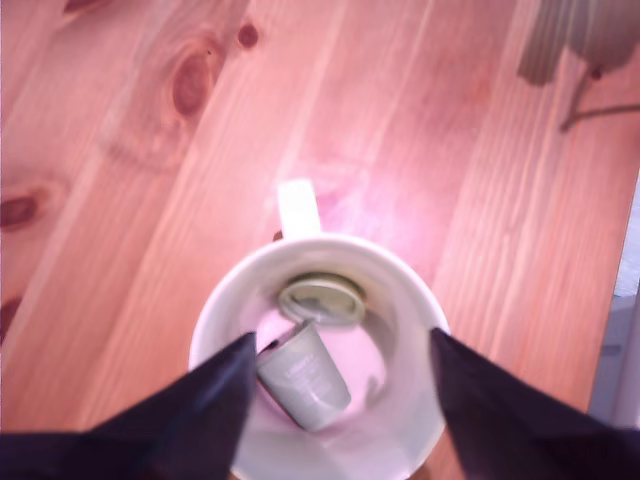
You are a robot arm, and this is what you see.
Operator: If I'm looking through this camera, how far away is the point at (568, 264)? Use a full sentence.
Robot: Along the camera's viewing axis, the point at (568, 264) is 22.5 centimeters out.
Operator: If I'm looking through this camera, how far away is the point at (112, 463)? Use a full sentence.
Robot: Along the camera's viewing axis, the point at (112, 463) is 6.1 centimeters out.
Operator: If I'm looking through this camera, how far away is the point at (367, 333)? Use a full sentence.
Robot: Along the camera's viewing axis, the point at (367, 333) is 21.3 centimeters out.
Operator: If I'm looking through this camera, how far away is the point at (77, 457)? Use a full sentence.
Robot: Along the camera's viewing axis, the point at (77, 457) is 5.6 centimeters out.
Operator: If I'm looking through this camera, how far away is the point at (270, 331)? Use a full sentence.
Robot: Along the camera's viewing axis, the point at (270, 331) is 21.3 centimeters out.
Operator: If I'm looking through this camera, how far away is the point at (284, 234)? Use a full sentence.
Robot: Along the camera's viewing axis, the point at (284, 234) is 15.3 centimeters out.
